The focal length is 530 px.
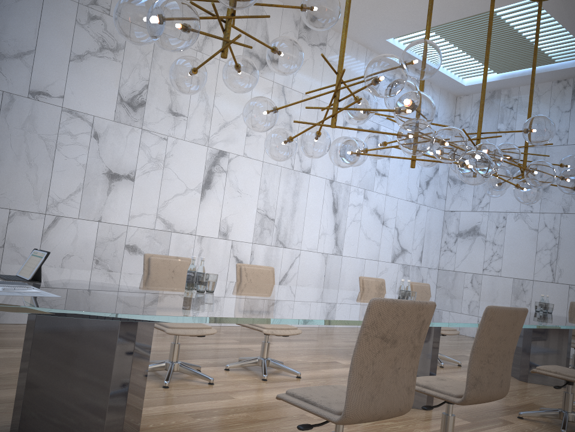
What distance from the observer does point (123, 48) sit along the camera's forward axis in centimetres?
662

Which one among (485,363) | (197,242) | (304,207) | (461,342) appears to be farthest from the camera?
(461,342)

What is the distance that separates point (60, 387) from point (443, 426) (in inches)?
87.3

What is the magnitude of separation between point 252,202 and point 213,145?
1061 mm

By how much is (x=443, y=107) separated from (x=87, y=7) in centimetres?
751

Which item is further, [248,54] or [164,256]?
[248,54]

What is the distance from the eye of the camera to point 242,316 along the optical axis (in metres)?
2.32

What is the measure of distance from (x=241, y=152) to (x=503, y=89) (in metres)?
6.03

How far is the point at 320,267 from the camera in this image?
8.98 metres

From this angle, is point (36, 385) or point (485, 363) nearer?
point (36, 385)

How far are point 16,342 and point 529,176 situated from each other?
520 cm

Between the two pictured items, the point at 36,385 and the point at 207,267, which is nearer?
the point at 36,385

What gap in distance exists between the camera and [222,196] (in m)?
7.64

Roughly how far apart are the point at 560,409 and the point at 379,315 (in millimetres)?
3128

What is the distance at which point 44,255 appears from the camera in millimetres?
2698

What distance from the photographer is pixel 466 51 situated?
946cm

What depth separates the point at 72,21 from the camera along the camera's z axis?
6.21 m

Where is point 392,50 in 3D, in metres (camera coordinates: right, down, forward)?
(1.88, -2.95, 9.57)

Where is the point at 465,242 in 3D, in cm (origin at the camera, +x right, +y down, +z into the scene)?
(364, 54, 1090)

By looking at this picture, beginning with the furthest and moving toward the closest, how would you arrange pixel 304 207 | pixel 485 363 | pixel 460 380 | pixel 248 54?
pixel 304 207, pixel 248 54, pixel 460 380, pixel 485 363

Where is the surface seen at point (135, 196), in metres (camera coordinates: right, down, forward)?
(-1.93, -0.24, 6.77)

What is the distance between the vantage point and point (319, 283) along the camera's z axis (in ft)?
29.4

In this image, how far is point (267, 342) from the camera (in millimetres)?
5097
